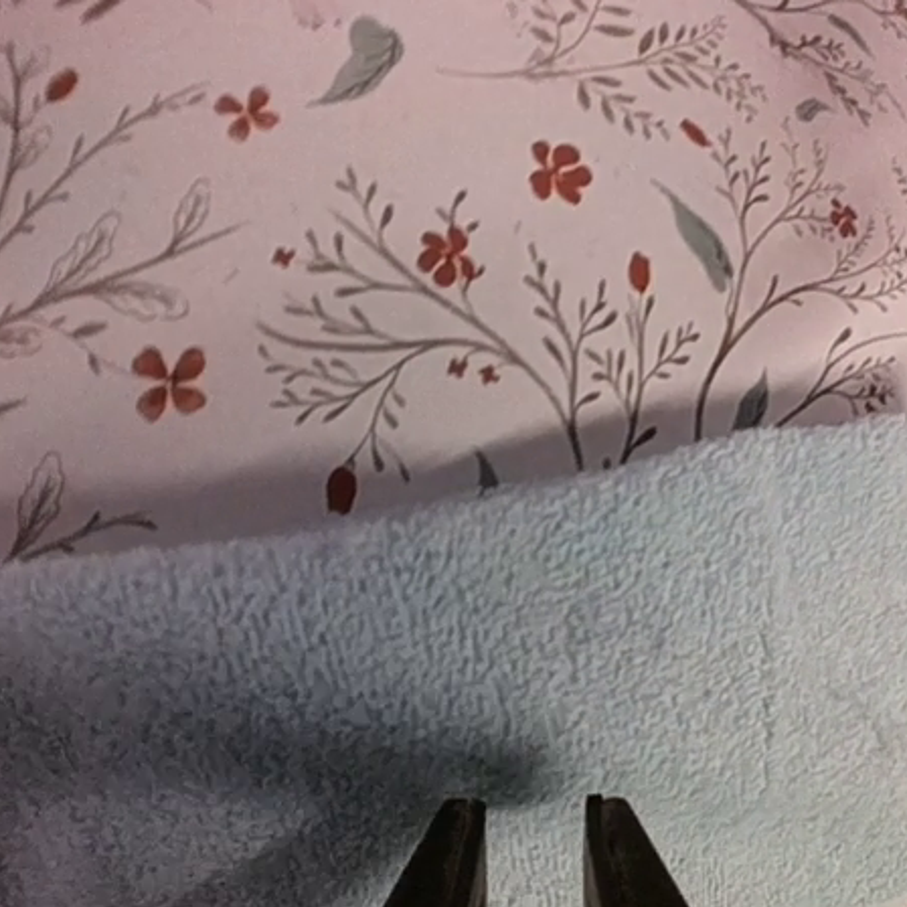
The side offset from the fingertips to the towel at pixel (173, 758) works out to 0.054 meters left.
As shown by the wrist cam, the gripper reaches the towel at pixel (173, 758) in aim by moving up.
